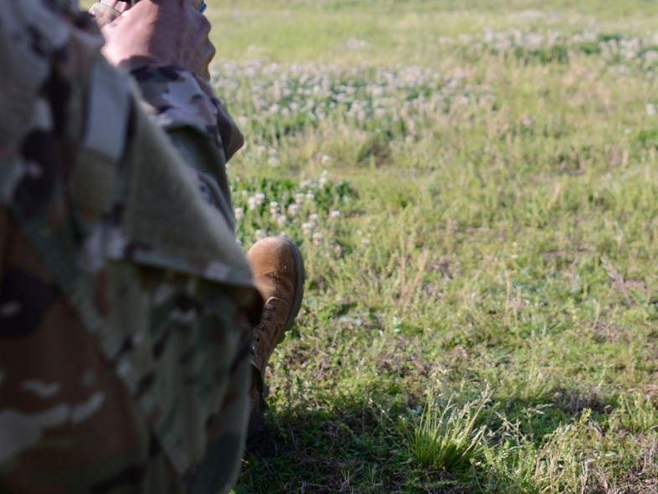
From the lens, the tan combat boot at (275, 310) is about 1.98m away.
